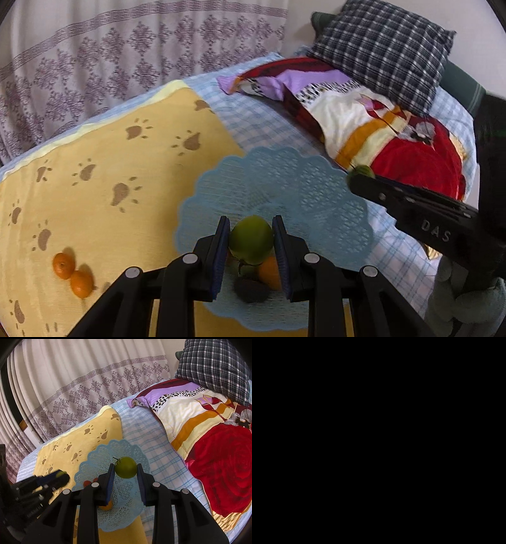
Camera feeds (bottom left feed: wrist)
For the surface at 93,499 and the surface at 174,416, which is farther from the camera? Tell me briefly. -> It would be the surface at 174,416.
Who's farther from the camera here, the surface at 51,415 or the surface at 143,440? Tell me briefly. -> The surface at 51,415, it's more distant.
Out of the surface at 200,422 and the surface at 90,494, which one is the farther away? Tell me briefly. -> Farther: the surface at 200,422
